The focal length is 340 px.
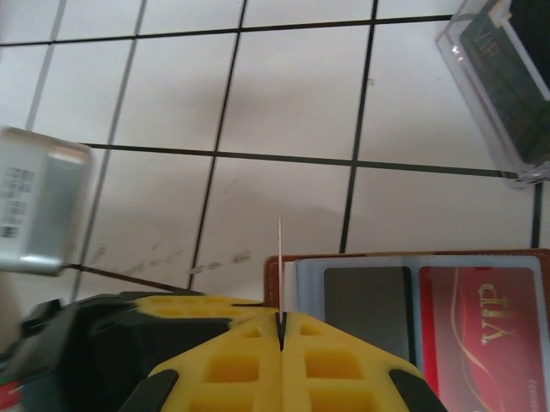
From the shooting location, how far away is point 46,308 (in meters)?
0.151

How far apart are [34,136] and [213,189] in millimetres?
147

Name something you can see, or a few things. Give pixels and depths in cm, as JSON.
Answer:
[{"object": "grey block", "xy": [41, 206], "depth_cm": 10.1}]

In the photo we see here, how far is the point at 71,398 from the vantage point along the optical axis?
0.295 feet

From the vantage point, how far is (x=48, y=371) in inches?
3.29

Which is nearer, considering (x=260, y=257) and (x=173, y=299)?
(x=173, y=299)

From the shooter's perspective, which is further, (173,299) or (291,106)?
(291,106)

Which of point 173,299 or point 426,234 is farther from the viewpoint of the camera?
point 426,234

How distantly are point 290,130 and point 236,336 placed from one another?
0.178m

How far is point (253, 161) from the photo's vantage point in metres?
0.238

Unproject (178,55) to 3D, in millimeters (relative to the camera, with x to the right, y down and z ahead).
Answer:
(-79, -126, 275)

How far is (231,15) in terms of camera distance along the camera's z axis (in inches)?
10.47

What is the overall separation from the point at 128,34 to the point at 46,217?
0.257 meters

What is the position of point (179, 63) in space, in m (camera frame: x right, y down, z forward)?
(-0.077, -0.118, 0.274)

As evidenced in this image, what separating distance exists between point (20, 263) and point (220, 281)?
0.454 feet

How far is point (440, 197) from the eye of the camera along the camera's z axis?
197mm

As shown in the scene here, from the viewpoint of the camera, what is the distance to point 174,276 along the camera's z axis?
0.790 feet

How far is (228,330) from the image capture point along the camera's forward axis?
125 millimetres
